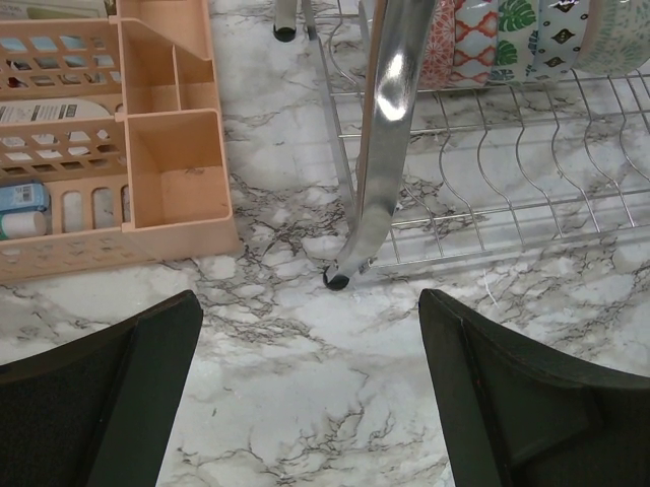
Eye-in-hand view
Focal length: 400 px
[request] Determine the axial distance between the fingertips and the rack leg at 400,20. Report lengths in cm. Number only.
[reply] 6.3
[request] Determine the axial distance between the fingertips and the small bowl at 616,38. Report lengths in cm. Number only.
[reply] 26.5
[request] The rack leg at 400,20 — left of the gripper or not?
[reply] no
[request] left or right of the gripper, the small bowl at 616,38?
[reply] right
